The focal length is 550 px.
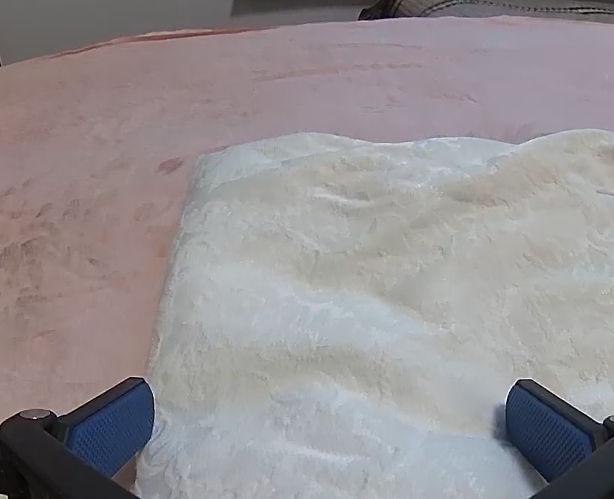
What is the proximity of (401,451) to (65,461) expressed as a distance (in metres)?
0.085

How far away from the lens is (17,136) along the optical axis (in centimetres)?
42.4

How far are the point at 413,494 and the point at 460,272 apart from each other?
87 mm

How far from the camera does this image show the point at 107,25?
136.6cm

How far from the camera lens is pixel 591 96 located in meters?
0.421

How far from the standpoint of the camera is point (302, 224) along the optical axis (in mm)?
209

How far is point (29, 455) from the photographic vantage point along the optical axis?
84 mm

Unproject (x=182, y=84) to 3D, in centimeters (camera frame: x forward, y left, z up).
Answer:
(49.0, 11.5, 15.1)

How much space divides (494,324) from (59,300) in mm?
174

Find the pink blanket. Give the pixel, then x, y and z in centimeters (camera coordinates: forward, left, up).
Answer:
(12, 175), at (35.4, 20.8, 5.3)

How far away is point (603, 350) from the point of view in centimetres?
16.1

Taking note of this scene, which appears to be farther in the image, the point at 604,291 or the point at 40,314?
the point at 40,314

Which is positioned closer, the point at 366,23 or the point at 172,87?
the point at 172,87

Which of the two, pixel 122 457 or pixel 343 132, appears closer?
pixel 122 457

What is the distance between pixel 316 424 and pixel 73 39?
5.009 feet

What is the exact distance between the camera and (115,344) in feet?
0.650

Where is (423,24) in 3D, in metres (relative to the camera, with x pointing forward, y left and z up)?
(0.651, -0.143, 0.282)

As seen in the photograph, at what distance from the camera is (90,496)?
74mm

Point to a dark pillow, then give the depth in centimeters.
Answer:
(440, 2), 108.2 centimeters
